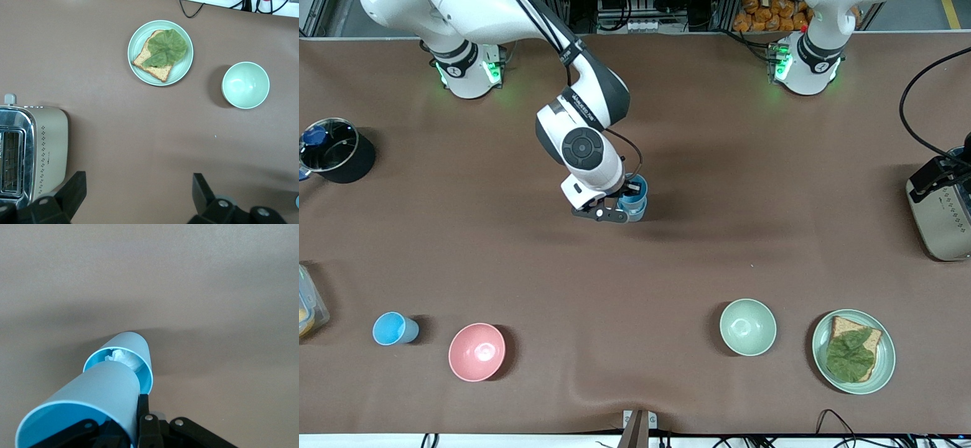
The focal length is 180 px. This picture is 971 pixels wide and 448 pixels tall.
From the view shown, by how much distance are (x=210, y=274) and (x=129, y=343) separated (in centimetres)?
13.2

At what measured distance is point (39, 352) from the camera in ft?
0.900

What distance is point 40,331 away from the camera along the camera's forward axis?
263 millimetres

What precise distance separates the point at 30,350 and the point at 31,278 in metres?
0.107

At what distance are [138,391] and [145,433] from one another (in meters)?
0.060

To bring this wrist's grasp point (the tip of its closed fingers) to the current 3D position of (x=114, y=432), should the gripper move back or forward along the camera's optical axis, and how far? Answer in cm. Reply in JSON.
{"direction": "back", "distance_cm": 6.5}

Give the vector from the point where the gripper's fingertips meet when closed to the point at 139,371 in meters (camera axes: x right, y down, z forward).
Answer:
(-0.003, -0.017, 0.058)

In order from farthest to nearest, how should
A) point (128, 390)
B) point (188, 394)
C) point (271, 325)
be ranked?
point (188, 394) > point (271, 325) > point (128, 390)

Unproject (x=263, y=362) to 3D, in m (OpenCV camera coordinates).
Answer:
(0.165, 0.037, 0.261)

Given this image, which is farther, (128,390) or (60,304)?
(60,304)

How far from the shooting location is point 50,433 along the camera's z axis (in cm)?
13.2

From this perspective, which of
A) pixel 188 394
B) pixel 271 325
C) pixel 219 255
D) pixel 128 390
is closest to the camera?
pixel 128 390

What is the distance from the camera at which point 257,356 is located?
0.847 ft

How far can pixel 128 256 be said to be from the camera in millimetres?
222

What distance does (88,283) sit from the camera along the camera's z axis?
23.6 centimetres

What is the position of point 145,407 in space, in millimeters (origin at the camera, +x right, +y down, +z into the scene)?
(-4, 53, 134)

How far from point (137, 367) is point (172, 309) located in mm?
90

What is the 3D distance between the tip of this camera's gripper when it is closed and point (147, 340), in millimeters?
109

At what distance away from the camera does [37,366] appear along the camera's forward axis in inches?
11.14

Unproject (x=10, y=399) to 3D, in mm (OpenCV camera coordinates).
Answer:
(-242, 108, 308)

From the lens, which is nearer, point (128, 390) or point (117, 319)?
point (128, 390)

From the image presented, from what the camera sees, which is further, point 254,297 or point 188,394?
point 188,394

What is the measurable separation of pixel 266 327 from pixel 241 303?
0.162ft

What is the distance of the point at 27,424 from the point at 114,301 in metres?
0.166

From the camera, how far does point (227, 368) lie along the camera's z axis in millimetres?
268

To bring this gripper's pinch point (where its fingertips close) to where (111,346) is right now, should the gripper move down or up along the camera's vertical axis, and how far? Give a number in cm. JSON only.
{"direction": "up", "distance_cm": 4.9}

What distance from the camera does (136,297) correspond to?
0.238 metres
